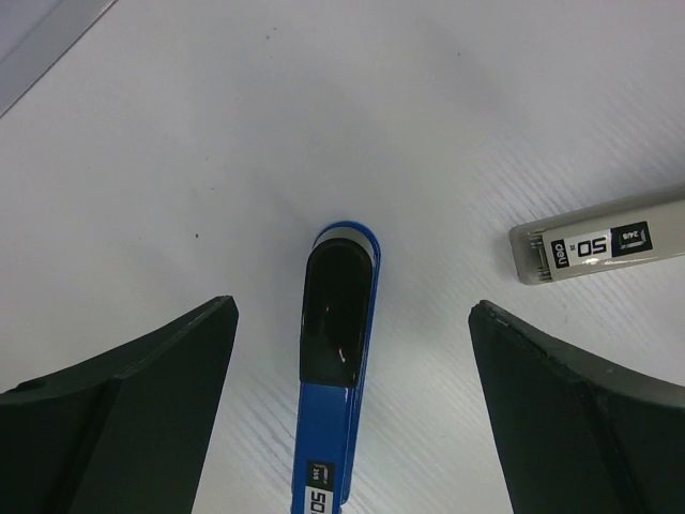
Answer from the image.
Q: Is the gap between the camera and the spot at pixel (160, 35) smaller than 40 cm?
A: yes
Q: Is the gap between the camera and the spot at pixel (485, 369) smaller than 30 cm?
A: yes
Q: Is the gap between the camera and the spot at pixel (522, 130) smaller than 30 cm?
A: yes
Q: Is the gap between the camera and the spot at pixel (86, 447) smaller than 10 cm?
A: yes
Q: Is the gap between the camera and the spot at pixel (167, 293) smaller than 30 cm?
A: yes
Q: Is the gap between the camera and the spot at pixel (137, 114) smaller than 40 cm?
A: yes
Q: The spot at pixel (522, 130) and the spot at pixel (341, 182): distance? (in centimeters) Tell me briefly.
A: I'd say 10.0 cm.
